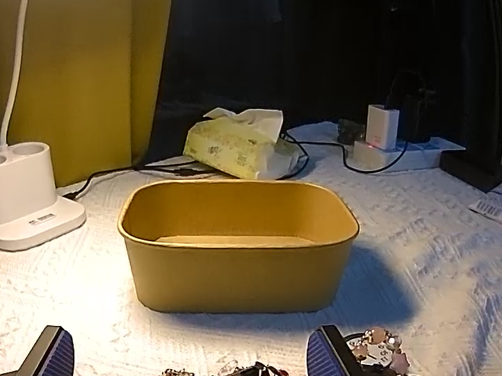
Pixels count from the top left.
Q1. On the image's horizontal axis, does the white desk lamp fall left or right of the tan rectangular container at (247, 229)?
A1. Left

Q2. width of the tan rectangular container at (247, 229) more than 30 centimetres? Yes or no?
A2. No

